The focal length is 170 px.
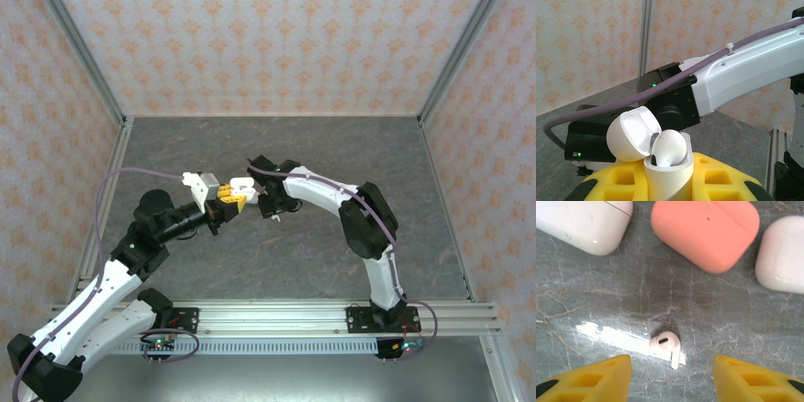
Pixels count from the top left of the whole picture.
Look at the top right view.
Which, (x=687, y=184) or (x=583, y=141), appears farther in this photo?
(x=583, y=141)

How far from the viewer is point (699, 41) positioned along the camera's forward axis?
74.7 cm

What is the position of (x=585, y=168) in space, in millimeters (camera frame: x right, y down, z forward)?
(-136, 112, 270)

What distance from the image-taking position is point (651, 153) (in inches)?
2.78

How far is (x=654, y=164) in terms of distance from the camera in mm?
66

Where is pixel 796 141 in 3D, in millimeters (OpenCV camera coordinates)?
(268, 84, 340)

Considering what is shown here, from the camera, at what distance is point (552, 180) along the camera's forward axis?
0.38 m

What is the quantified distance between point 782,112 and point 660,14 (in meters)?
0.70

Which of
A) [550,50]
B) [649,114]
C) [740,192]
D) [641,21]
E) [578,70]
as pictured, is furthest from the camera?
[641,21]

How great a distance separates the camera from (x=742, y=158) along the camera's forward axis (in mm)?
531

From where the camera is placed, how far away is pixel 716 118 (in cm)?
70.7

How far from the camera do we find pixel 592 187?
0.06m

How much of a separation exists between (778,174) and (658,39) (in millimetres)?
755

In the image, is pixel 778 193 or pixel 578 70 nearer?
pixel 778 193

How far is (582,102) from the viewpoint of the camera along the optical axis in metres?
0.66

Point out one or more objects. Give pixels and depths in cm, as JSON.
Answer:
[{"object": "white charging case", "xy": [670, 174], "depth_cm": 6.1}]

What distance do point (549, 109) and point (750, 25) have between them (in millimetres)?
815

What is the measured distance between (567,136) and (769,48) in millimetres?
241
